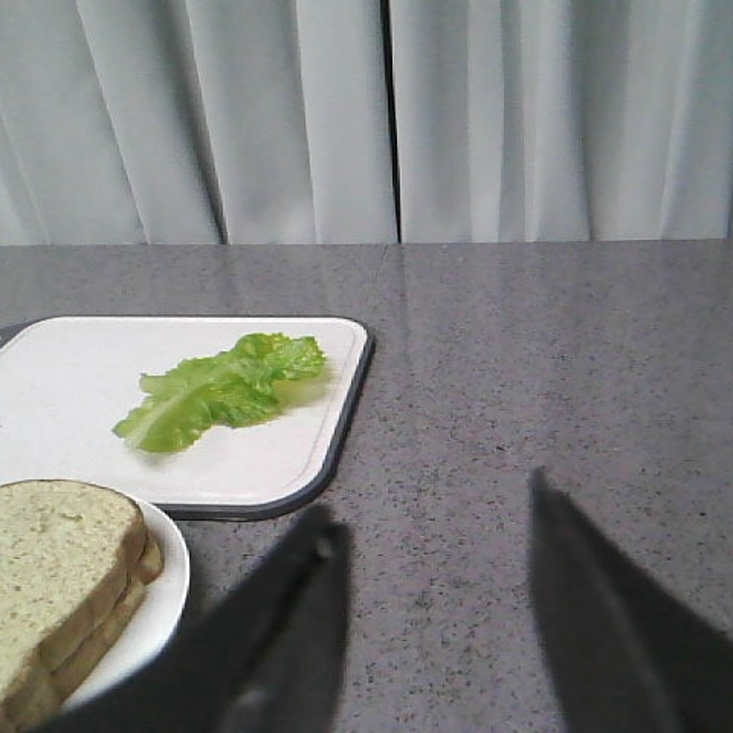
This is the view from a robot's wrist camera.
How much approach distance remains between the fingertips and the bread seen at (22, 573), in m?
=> Approximately 0.174 m
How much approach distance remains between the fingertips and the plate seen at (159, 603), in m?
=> Approximately 0.207 m
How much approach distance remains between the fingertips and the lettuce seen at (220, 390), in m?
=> Approximately 0.386 m
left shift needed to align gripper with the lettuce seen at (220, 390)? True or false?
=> True
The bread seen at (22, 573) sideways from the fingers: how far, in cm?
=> 17.7 cm to the left
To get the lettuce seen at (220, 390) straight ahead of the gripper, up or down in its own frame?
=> Down
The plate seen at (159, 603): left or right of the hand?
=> Left
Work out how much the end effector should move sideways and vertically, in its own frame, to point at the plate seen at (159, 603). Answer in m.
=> 0.134 m to the left, then 0.178 m down
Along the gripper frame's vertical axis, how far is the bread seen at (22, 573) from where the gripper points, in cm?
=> 13.5 cm down
